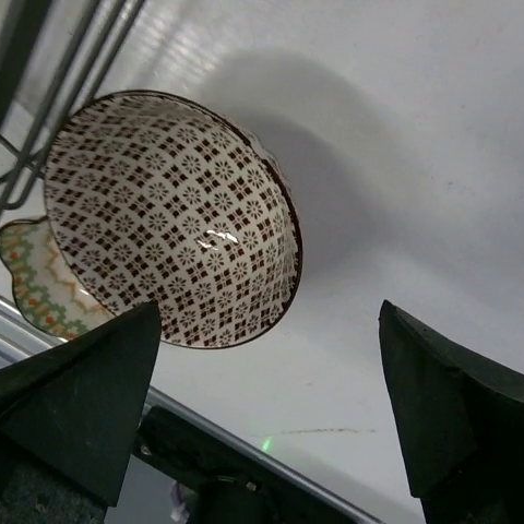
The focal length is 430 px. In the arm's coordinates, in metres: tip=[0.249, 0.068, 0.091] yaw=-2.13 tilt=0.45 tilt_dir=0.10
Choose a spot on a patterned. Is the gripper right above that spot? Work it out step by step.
Patterned: pixel (170, 207)
Spot straight below the gripper: (289, 272)
Offset right in the image ≈ -0.078 m
Offset up in the image ≈ 0.000 m
Image right, in the arm's axes = (cos(yaw), sin(yaw)) = (cos(-2.13), sin(-2.13)) = (-0.531, -0.848)
Image up, in the arm's axes = (-sin(yaw), cos(yaw)) = (0.848, -0.531)
Move = offset right * image right + offset up * image up = -0.078 * (-0.531, -0.848) + 0.000 * (0.848, -0.531) = (0.041, 0.066) m
New position = tip + move = (0.249, 0.068) + (0.041, 0.066) = (0.290, 0.134) m
Distance to move = sqrt(0.041^2 + 0.066^2) = 0.078 m
Lined up (within 0.02 m)? 0.078 >= 0.02, so no
